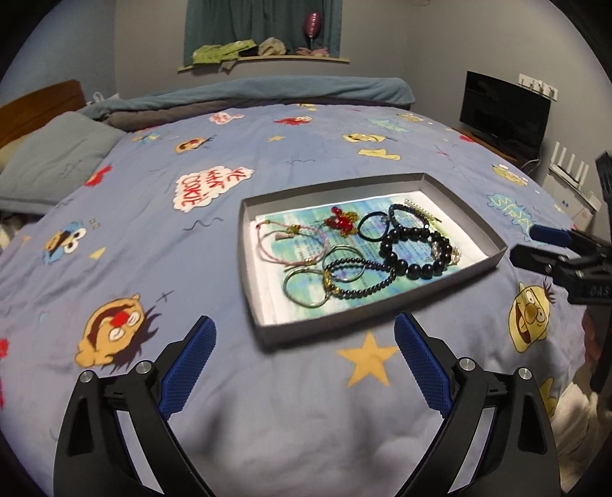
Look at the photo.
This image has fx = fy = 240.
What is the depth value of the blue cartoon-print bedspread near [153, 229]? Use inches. 11.4 in
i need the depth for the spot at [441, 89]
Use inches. 56.2 in
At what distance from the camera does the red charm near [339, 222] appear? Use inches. 11.4 in
